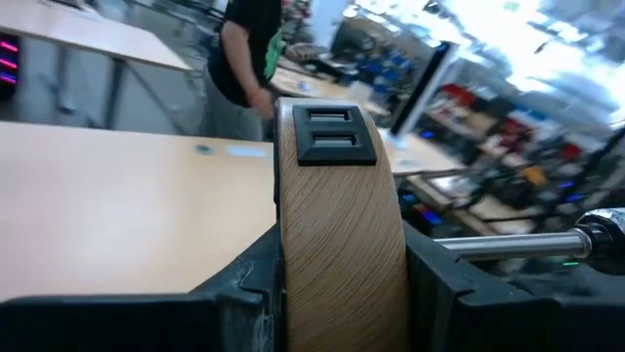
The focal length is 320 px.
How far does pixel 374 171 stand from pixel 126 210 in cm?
85.9

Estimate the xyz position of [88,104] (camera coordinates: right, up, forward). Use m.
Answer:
(-2.000, 0.652, 2.762)

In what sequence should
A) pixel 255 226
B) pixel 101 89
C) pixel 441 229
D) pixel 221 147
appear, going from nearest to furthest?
1. pixel 255 226
2. pixel 221 147
3. pixel 441 229
4. pixel 101 89

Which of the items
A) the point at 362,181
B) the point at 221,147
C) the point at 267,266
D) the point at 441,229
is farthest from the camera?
the point at 441,229

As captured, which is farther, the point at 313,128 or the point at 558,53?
the point at 558,53

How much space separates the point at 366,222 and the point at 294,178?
0.079 ft

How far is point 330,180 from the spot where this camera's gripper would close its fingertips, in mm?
26

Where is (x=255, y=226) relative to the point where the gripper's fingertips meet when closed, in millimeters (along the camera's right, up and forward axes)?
(-191, -128, 856)

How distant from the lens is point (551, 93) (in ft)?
13.853

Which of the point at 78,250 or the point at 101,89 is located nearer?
the point at 78,250

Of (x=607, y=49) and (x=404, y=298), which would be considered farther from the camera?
(x=607, y=49)

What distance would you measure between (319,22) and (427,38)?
1610 mm

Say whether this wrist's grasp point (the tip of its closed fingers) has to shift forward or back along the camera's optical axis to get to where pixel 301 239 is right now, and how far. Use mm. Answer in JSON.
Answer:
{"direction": "back", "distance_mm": 27}

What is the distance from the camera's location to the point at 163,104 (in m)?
3.074

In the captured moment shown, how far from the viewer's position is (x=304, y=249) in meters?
0.081

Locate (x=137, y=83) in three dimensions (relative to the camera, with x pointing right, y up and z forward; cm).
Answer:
(-181.5, 96.5, 320.5)

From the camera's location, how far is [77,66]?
8.898 ft

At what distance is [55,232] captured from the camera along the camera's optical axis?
656 mm

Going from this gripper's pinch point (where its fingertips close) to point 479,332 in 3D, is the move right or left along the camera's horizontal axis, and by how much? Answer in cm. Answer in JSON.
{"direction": "right", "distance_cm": 1.8}

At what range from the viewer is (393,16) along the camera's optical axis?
472.8cm

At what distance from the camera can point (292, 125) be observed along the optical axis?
0.348 ft

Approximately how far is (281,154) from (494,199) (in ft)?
9.052

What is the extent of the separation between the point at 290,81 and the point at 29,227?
2.512m

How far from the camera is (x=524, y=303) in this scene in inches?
1.71

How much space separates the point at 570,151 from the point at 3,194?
5.176 meters

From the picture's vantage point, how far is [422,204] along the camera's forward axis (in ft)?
7.944

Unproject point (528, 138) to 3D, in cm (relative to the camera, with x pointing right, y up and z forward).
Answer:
(294.6, 54.6, 430.8)
